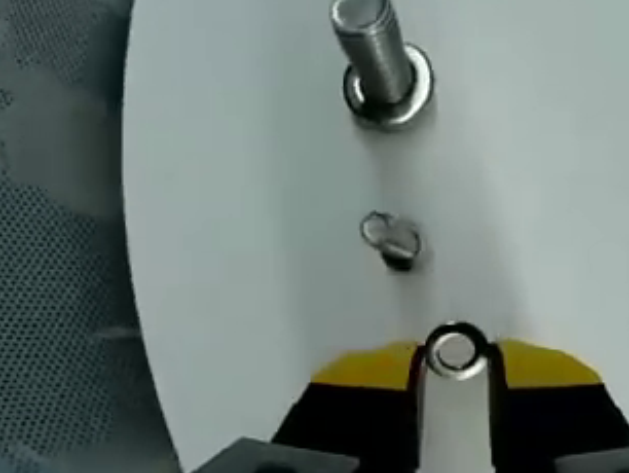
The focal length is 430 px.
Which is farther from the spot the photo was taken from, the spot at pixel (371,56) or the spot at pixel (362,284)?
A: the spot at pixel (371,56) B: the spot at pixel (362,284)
B
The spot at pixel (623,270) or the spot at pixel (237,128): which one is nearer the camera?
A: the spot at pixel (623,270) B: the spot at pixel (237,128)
A
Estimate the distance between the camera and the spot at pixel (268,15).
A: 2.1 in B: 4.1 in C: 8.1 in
C
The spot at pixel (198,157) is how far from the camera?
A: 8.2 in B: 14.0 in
A
